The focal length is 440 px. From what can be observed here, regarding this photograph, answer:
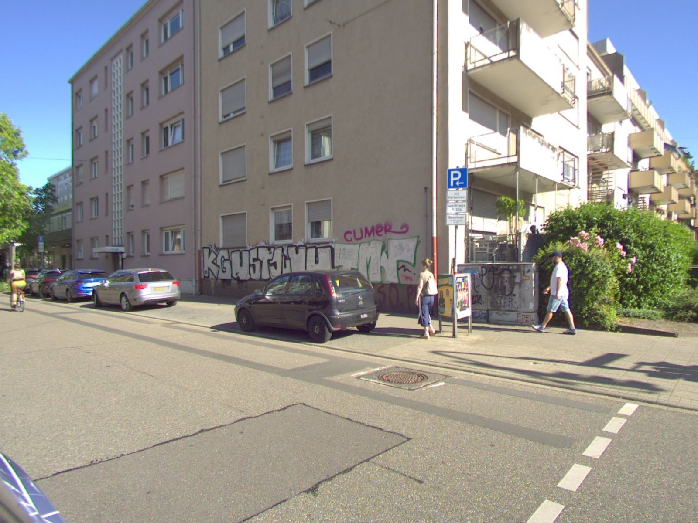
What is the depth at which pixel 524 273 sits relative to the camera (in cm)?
987

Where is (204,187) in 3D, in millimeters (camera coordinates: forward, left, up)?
(20542, 6765, 3359)

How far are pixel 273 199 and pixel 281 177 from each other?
0.93 meters

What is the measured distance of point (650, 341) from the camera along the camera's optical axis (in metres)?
7.85

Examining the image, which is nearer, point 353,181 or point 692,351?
point 692,351

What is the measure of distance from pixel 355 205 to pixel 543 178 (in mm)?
5879

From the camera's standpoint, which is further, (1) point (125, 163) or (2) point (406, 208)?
(1) point (125, 163)

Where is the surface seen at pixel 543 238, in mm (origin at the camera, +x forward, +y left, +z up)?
(11551, -5223, 612)

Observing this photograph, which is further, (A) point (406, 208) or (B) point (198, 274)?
(B) point (198, 274)

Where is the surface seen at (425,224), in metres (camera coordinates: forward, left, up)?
(11.97, -2.14, 0.99)

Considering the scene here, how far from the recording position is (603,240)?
9.21 metres

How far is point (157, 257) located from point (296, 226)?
1168 cm

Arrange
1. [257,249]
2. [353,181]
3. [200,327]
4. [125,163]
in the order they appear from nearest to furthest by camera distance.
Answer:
[200,327] < [353,181] < [257,249] < [125,163]

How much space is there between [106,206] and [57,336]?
73.1 ft

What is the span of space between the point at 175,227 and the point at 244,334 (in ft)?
46.7

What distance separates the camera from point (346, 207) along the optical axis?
14.2 metres

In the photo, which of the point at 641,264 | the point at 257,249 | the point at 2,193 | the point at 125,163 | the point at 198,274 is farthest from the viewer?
the point at 2,193

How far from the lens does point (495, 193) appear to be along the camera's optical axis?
1366cm

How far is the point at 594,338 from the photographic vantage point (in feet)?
26.8

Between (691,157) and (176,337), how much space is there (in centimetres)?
6197

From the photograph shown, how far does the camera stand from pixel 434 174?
463 inches

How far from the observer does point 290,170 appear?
16.2 meters

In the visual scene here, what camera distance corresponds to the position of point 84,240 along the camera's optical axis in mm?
32513
